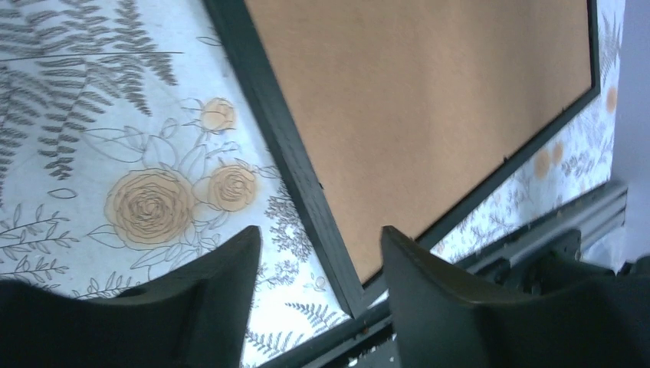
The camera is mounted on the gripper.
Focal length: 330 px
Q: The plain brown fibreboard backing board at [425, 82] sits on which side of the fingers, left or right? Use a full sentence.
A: For alignment with the plain brown fibreboard backing board at [425, 82], the direction of travel is right.
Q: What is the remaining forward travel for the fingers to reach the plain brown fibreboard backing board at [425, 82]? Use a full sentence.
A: Projected onto the approach axis, the distance from the fingertips to the plain brown fibreboard backing board at [425, 82] comes to 139 millimeters.
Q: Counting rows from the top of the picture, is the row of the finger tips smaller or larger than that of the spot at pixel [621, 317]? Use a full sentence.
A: The row number is smaller for the finger tips.
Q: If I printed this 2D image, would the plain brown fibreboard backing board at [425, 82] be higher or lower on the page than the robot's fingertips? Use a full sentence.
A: The plain brown fibreboard backing board at [425, 82] is higher in the 2D image.
